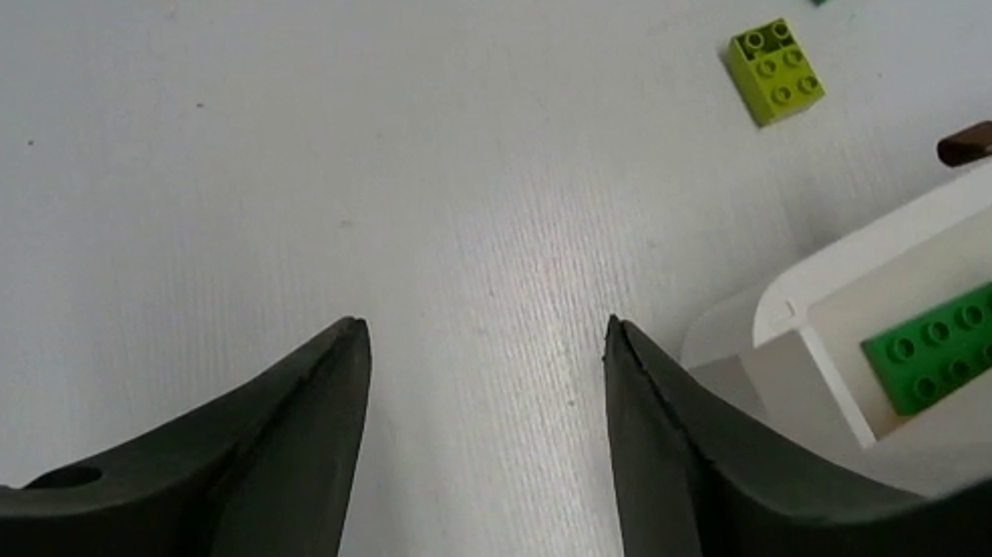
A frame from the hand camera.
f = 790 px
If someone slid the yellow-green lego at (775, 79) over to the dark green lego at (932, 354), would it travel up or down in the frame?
down
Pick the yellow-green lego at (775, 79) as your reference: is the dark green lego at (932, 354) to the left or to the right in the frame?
right
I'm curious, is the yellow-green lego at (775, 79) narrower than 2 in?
Yes
